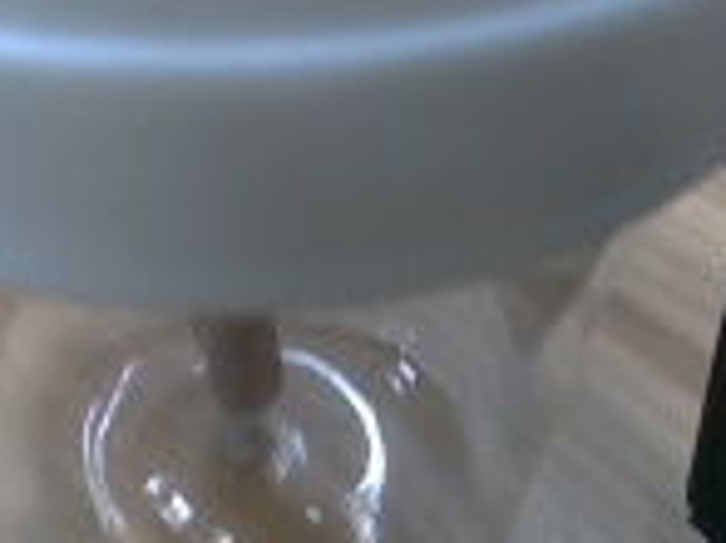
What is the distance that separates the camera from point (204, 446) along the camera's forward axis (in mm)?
145

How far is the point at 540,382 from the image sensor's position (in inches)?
6.40

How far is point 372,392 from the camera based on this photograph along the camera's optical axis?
155 mm

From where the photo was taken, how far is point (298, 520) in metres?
0.140

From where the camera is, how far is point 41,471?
142 mm

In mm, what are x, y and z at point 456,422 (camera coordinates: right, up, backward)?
(12, -21, -156)

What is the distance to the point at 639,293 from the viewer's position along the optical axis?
0.573 feet

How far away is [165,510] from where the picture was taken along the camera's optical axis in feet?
0.457

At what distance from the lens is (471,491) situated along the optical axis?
5.88 inches

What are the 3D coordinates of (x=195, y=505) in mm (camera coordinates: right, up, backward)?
(-22, -31, -140)

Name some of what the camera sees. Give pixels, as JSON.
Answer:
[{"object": "jar", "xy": [259, 66]}]
